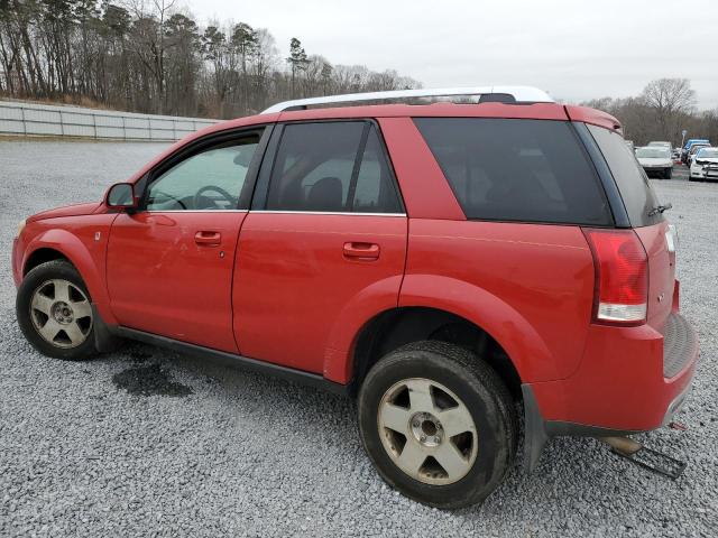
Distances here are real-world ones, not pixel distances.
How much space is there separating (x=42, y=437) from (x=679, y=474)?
3.27 m

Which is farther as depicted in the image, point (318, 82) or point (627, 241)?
point (318, 82)

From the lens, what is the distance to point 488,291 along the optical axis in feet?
7.00

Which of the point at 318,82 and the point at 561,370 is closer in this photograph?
the point at 561,370

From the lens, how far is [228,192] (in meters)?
3.07

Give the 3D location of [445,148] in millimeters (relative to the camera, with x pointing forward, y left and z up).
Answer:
(2377, -391, 542)

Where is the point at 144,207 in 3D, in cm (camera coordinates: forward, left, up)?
(337, 137, 39)

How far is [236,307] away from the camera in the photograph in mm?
2861

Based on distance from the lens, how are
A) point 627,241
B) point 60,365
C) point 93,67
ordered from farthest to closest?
point 93,67 > point 60,365 > point 627,241

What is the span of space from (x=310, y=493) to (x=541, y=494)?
43.2 inches

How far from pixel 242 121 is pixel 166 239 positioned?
0.83 meters

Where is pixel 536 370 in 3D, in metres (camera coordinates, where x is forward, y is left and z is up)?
(2.09, -0.70, -0.40)

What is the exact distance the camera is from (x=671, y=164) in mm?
24766

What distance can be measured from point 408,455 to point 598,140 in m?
1.59

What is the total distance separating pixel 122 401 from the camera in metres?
3.28

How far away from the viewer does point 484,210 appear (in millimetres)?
2230

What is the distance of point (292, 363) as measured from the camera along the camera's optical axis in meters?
2.77

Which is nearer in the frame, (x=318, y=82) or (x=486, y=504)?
(x=486, y=504)

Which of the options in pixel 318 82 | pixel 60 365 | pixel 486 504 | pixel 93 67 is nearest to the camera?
pixel 486 504

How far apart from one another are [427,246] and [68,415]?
7.75 ft

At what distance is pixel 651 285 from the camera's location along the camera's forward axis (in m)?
2.03

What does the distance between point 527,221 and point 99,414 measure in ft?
8.66

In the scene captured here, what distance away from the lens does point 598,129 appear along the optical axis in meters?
2.27
